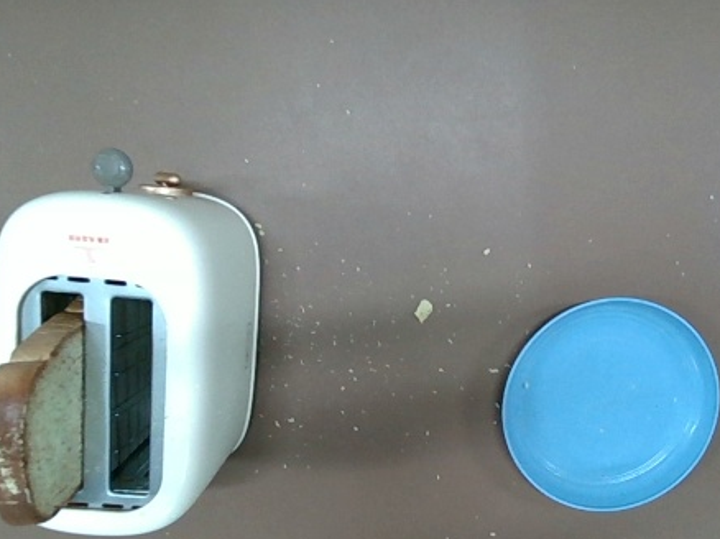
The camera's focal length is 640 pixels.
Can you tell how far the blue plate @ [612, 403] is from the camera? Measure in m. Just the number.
0.582
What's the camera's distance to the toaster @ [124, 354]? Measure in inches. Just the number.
16.2
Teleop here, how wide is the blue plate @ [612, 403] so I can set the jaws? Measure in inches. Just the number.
7.9
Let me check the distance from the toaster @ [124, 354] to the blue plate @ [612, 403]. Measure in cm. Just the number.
40.5
